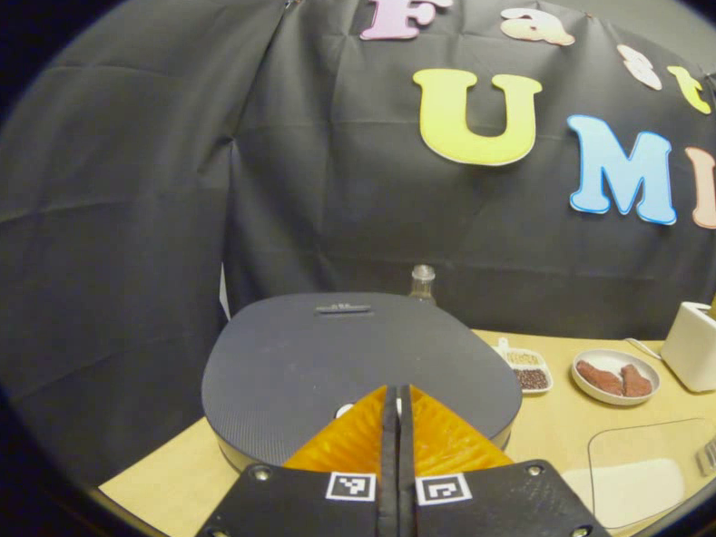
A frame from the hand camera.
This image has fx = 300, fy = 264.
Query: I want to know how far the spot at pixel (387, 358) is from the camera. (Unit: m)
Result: 0.196 m, roughly.
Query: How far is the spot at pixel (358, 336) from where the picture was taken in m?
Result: The depth is 0.224 m.
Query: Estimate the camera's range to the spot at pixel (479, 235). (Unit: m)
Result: I'd say 0.634 m.
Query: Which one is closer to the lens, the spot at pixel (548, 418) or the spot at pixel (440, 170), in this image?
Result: The spot at pixel (548, 418) is closer.
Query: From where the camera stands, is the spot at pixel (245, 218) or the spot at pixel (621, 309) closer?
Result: The spot at pixel (621, 309) is in front.
